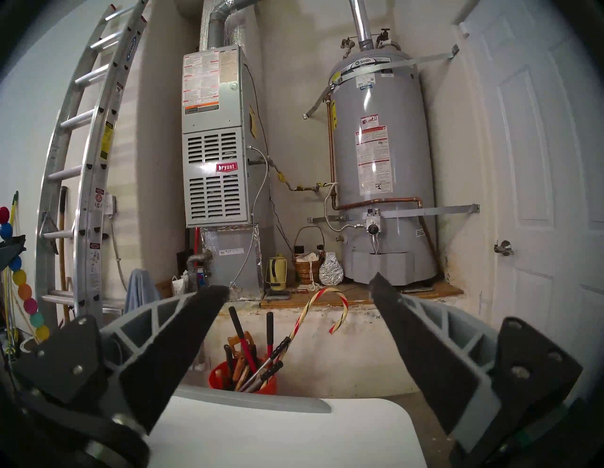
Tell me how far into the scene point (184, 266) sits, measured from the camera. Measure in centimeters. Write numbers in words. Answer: one hundred sixty centimetres
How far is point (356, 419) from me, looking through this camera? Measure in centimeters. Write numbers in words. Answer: twenty-nine centimetres
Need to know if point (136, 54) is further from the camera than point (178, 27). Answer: no
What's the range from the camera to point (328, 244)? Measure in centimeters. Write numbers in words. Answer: one hundred eighty-six centimetres
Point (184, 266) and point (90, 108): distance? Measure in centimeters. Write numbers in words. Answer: one hundred twenty centimetres
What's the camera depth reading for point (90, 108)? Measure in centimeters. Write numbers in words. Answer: one hundred twelve centimetres
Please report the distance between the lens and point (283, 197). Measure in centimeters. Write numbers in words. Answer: one hundred ninety-one centimetres
